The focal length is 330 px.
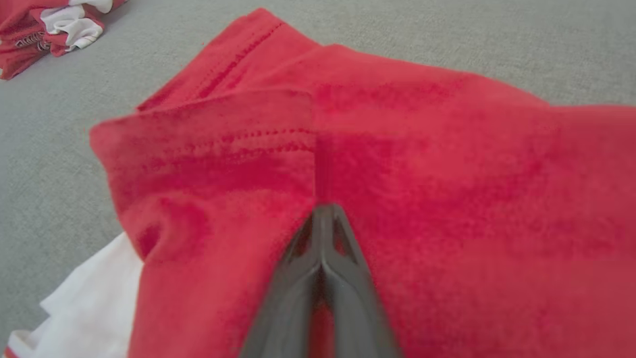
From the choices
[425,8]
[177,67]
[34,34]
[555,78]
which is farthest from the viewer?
[34,34]

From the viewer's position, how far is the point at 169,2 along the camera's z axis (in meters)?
0.34

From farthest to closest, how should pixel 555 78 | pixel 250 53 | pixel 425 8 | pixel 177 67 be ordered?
pixel 177 67 > pixel 425 8 > pixel 250 53 > pixel 555 78

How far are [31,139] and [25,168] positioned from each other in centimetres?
3.3

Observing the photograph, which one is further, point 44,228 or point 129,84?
point 129,84

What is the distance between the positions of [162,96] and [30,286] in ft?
0.36

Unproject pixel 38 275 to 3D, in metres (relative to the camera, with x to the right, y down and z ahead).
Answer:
(-0.134, 0.046, 0.157)

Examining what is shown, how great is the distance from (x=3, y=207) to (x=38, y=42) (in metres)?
0.23

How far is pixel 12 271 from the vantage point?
16.7 cm

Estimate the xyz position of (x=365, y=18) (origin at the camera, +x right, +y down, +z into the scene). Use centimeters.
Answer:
(3.0, -9.9, 20.8)

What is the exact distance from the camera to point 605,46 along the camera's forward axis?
14.0 cm

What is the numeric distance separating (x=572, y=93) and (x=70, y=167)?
26.0 cm

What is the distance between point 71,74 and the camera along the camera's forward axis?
0.944 ft

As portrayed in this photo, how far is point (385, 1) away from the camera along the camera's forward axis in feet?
0.72

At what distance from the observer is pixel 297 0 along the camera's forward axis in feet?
0.84

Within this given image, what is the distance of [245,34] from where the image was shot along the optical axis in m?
0.16

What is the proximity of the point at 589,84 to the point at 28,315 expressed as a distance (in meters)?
0.26

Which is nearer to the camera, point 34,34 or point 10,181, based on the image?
point 10,181

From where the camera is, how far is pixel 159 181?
0.389ft

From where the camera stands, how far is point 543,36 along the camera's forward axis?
155 mm

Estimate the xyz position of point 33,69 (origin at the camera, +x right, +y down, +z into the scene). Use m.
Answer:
(-0.285, -0.109, 0.342)

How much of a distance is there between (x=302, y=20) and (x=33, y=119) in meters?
0.22

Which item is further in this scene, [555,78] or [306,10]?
[306,10]
